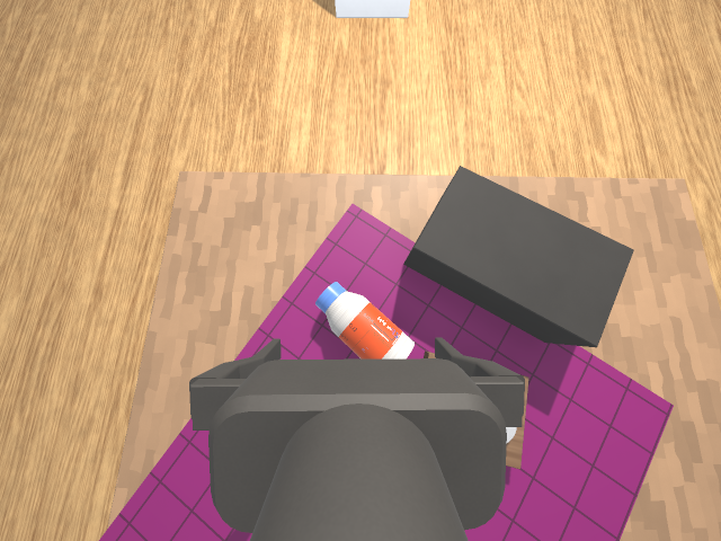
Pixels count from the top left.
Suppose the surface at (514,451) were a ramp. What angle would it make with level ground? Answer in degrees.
0
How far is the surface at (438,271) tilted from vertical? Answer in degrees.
0
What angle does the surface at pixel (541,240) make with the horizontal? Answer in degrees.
0
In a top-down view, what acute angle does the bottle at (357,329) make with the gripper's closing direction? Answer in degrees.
43
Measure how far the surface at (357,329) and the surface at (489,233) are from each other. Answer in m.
0.14
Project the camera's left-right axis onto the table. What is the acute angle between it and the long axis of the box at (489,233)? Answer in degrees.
30
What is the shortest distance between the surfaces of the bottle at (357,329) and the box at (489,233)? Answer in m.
0.06
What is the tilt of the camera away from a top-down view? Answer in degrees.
12
